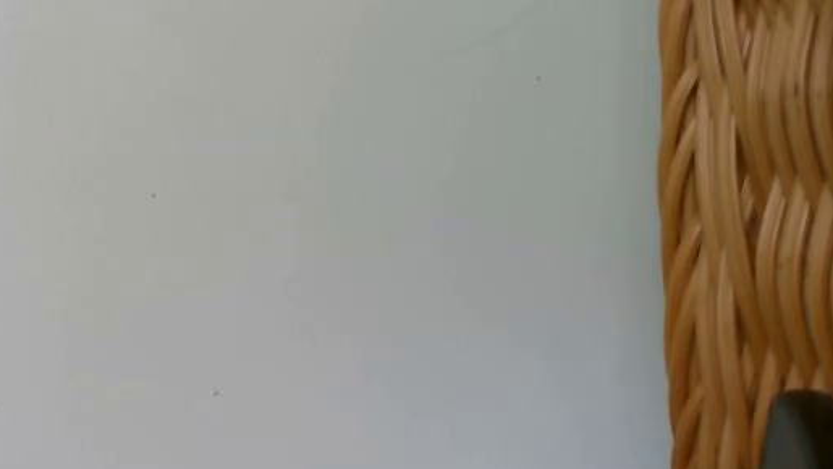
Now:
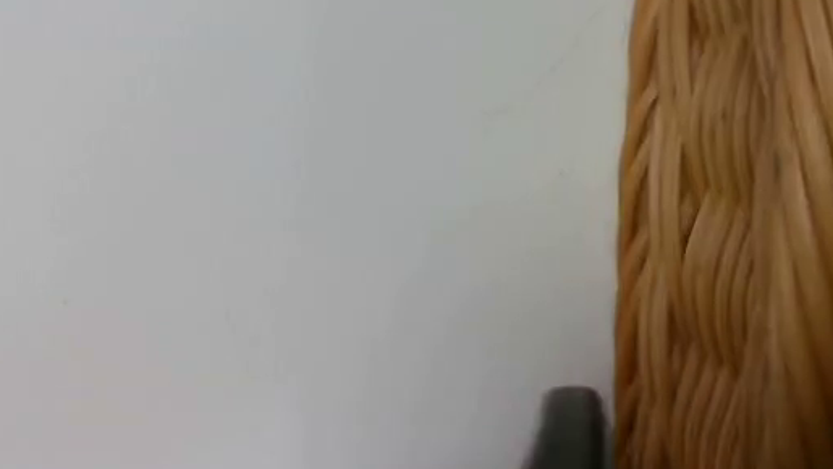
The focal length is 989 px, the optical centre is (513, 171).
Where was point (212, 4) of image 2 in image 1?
out of view
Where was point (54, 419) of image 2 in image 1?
out of view
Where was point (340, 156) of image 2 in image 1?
out of view
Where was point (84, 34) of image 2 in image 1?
out of view
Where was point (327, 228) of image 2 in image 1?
out of view
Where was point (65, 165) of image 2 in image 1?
out of view
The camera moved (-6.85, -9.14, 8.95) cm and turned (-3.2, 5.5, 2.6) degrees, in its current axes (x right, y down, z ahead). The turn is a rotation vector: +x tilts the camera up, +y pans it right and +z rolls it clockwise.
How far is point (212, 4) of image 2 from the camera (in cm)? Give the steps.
In image 1: out of view, so can't triangulate
Depth by eye ≈ 14.4 cm
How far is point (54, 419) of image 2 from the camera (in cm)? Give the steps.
In image 1: out of view, so can't triangulate
Depth by eye ≈ 13.4 cm
